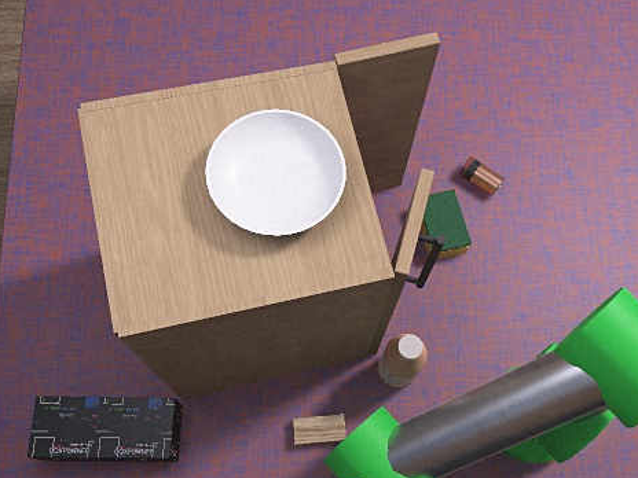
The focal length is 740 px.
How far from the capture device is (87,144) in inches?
29.19

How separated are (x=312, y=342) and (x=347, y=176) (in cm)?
23.1

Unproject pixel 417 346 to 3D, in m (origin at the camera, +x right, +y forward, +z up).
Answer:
(0.120, 0.884, -0.131)

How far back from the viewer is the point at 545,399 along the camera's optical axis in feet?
2.490

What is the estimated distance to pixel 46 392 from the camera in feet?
3.298

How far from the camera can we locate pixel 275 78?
0.772 meters

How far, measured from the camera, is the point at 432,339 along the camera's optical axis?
1.037 m

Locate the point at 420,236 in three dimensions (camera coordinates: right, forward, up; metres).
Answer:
(0.113, 0.821, 0.002)

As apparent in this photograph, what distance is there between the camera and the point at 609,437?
0.989m

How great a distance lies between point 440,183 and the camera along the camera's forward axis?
1.127 m

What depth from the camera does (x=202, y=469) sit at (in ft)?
3.182

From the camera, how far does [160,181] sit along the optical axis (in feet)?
2.390

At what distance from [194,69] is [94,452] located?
1.966ft

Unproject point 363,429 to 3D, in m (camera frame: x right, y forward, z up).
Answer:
(0.053, 0.864, -0.226)
